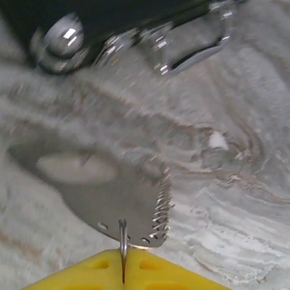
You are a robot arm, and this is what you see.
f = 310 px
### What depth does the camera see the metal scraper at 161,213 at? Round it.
10 in

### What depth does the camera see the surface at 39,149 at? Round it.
9 in

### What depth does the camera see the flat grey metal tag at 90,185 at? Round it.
9 in

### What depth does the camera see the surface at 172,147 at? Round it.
11 in

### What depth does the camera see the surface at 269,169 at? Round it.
13 in

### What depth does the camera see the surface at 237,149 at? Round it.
12 in

